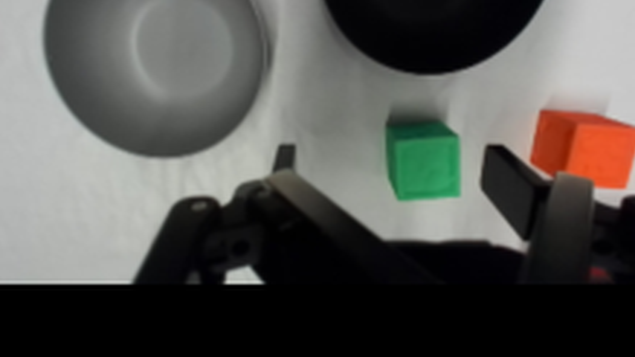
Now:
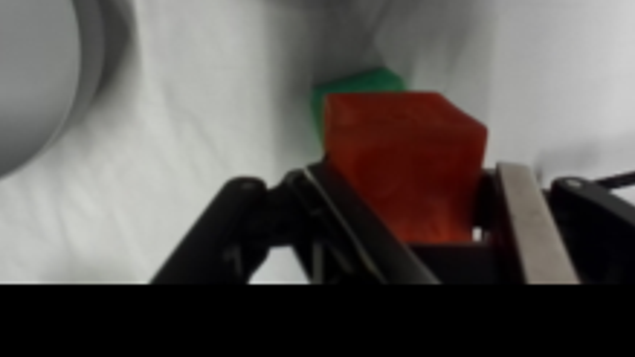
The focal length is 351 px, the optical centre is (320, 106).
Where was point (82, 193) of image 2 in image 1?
[204, 169]
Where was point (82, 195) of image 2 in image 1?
[203, 172]
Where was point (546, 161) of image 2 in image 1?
hidden
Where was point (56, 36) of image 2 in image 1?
[216, 58]
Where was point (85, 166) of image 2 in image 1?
[211, 151]
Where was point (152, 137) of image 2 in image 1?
[264, 139]
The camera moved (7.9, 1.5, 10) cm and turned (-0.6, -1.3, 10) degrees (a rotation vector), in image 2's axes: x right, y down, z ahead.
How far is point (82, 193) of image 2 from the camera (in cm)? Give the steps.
Match in image 1: (204, 169)
Lens distortion: small
With the camera's turn undone = (204, 169) rotated by (0.6, 1.3, -10) degrees = (225, 183)
Parallax in x = 225 - 82 = 143 px
Pixels from centre = 225 - 320 = -95 px
Depth = (focal length * move right - pixels from centre * move ahead) / parallax = (351 * 7.9 - (-95) * 10) / 143 = (2772.9 - (-950)) / 143 = 3722.9 / 143 = 26.0 cm
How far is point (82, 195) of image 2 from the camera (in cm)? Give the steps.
Match in image 1: (203, 172)
Lens distortion: small
With the camera's turn undone = (203, 172) rotated by (0.6, 1.3, -10) degrees = (225, 186)
Parallax in x = 225 - 82 = 143 px
Pixels from centre = 225 - 320 = -95 px
Depth = (focal length * move right - pixels from centre * move ahead) / parallax = (351 * 7.9 - (-95) * 10) / 143 = (2772.9 - (-950)) / 143 = 3722.9 / 143 = 26.0 cm
